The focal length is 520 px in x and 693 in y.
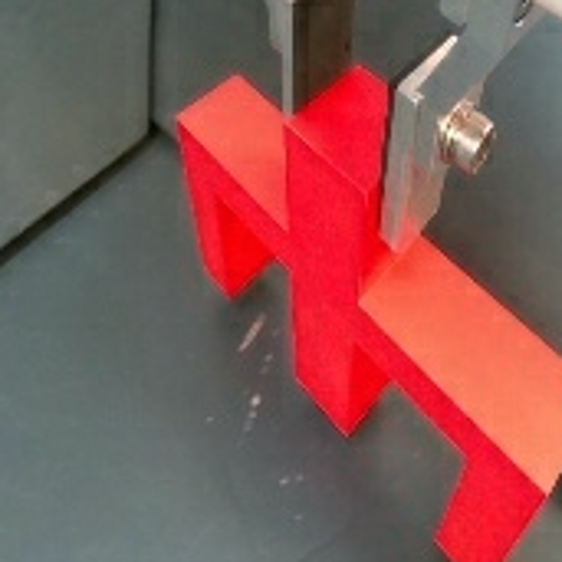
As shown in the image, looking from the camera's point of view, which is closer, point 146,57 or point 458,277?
point 458,277

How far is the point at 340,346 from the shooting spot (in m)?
0.177

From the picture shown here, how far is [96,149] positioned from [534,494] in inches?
10.12

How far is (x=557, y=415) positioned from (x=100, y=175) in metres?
0.256

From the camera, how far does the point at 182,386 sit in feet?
0.768

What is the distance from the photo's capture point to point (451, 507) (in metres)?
0.164

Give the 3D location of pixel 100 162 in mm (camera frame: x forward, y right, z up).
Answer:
(298, -101, 50)

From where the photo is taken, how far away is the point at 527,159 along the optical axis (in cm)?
20.2

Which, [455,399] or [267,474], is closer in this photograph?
[455,399]

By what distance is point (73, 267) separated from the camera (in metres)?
0.272

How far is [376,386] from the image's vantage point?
20.5 centimetres

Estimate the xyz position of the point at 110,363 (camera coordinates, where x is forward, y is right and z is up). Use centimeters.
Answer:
(24.2, -7.7, -2.8)

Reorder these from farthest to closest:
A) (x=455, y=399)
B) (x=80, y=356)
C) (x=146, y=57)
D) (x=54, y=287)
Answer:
(x=146, y=57) > (x=54, y=287) > (x=80, y=356) > (x=455, y=399)

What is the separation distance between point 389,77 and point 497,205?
0.225 ft

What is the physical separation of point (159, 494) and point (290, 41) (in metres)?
0.144

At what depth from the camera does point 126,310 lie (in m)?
0.256

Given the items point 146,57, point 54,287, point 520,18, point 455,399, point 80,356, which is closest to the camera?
point 520,18

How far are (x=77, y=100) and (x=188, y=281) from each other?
4.05 inches

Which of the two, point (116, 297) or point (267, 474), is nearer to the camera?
point (267, 474)

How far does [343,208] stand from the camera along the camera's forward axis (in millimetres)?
139

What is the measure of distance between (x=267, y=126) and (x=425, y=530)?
0.131 meters

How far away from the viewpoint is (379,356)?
0.159 meters

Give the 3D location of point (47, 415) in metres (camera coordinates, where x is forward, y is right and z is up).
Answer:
(0.230, -0.100, -0.043)
